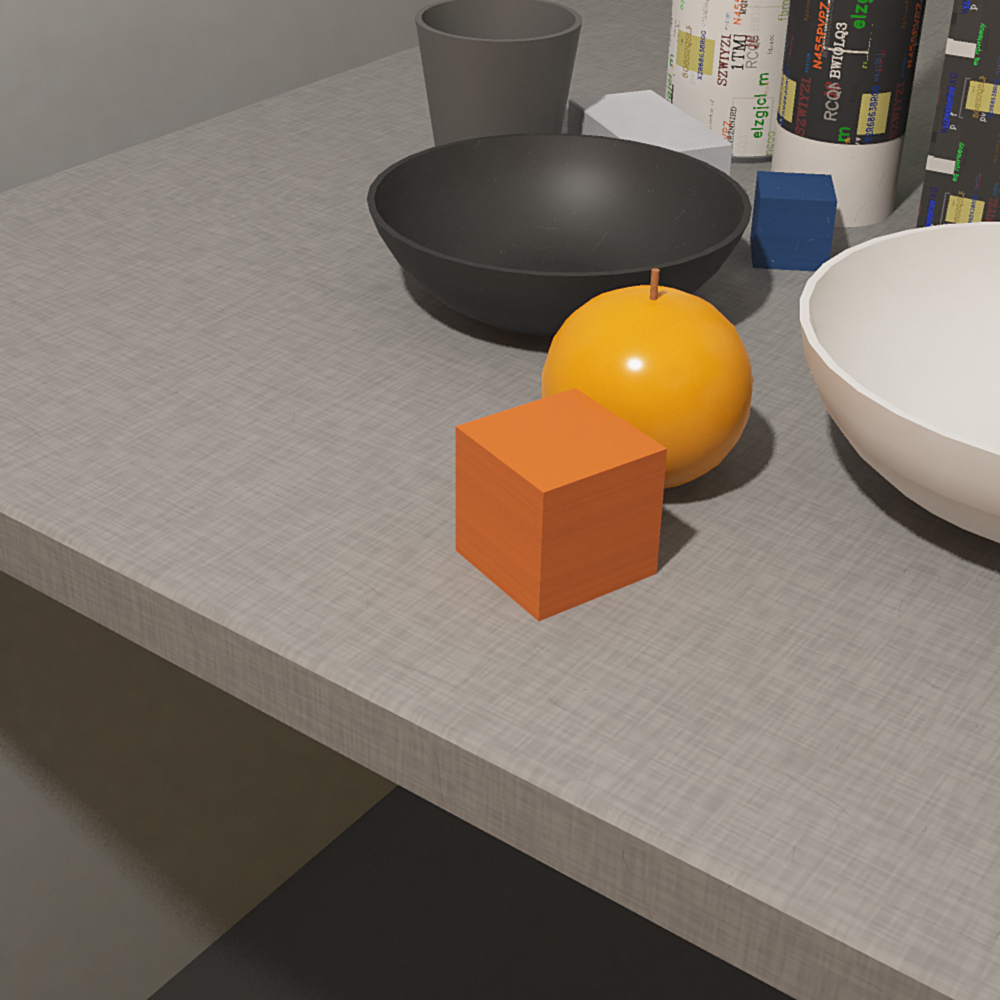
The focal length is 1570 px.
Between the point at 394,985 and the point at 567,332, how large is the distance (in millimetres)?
892

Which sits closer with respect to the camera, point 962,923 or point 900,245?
point 962,923

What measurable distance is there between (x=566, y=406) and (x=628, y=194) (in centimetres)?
23.6

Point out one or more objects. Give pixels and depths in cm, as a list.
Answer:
- bowl [553, 223]: 70.1 cm
- cup [496, 69]: 71.0 cm

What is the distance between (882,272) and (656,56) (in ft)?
1.423

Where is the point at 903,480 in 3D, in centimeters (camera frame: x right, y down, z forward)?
(12.4, -0.6, 48.2)

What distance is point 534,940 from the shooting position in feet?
4.332

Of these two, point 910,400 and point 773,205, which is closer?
point 910,400

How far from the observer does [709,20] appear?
30.39 inches

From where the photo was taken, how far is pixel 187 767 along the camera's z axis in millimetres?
1204

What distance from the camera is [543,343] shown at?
0.628 meters

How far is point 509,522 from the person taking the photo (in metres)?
0.468

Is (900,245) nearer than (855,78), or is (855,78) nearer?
(900,245)

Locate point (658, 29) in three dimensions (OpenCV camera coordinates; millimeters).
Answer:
(102, -304, 1015)

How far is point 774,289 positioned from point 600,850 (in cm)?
33.6

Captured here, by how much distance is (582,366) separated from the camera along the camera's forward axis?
0.503 metres

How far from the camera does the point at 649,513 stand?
477mm

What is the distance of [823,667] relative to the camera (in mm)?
454
